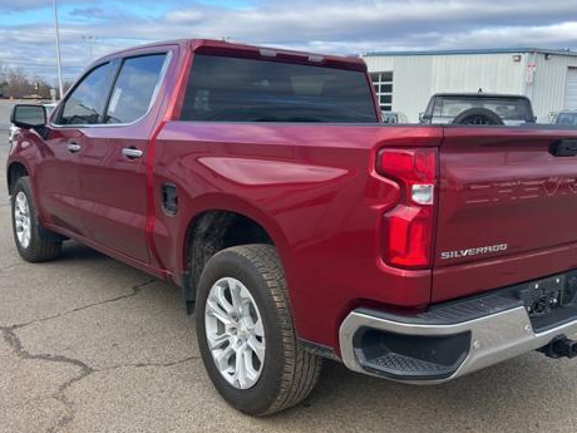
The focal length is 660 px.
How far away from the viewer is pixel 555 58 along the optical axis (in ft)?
98.4

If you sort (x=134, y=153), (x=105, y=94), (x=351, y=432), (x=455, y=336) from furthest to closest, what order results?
(x=105, y=94), (x=134, y=153), (x=351, y=432), (x=455, y=336)

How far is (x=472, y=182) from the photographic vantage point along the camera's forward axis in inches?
102

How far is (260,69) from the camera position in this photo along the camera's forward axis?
173 inches

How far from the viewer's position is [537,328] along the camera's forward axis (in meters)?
2.86

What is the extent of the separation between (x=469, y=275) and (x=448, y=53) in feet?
101

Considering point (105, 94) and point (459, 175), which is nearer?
point (459, 175)

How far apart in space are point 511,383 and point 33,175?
174 inches

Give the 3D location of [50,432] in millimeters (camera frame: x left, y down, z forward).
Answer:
(1148, 1044, 3207)

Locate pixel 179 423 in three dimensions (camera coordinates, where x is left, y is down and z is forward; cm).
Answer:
(54, 104, 329)

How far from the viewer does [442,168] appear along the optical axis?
2494 mm

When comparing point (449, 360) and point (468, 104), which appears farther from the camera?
point (468, 104)

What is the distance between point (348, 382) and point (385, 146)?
1.74 metres

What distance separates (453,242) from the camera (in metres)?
2.58

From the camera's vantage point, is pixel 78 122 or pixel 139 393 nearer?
pixel 139 393

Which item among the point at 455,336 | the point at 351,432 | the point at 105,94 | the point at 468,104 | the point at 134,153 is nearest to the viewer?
the point at 455,336

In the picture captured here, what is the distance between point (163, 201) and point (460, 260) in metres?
1.96

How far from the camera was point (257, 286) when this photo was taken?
308 cm

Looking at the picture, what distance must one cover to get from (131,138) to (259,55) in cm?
100

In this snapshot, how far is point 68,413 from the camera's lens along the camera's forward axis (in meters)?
3.40

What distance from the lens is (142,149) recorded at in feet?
13.3

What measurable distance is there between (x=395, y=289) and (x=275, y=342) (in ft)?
2.48

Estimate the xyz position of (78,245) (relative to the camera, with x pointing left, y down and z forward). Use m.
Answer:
(2.27, 0.31, 7.18)
